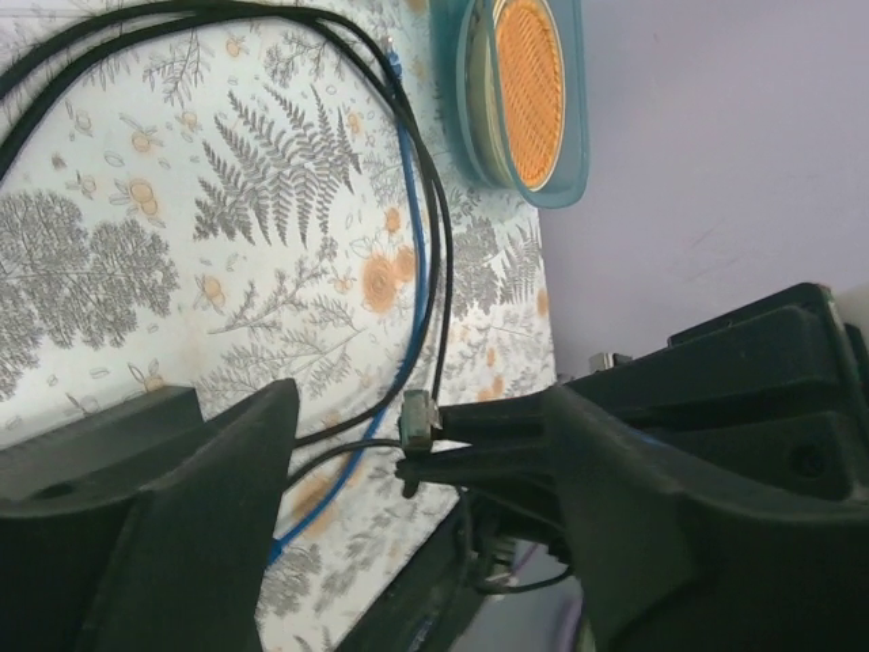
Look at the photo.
Query: How far apart are the jaw tips and the plug seen at [421, 419]? Give it in centimeters. Answer in JSON.
Result: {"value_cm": 1.0}
